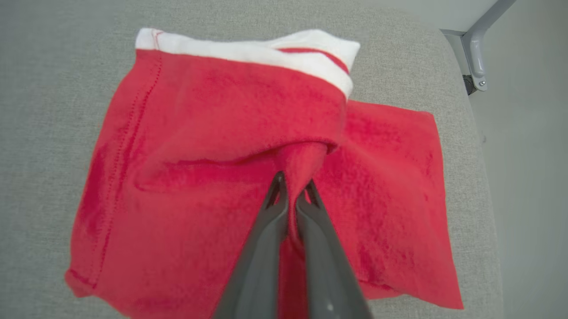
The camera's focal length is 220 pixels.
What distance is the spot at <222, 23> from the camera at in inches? 9.0in
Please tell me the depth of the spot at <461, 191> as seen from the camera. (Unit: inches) 8.2in
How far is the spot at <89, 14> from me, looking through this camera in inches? 8.5in
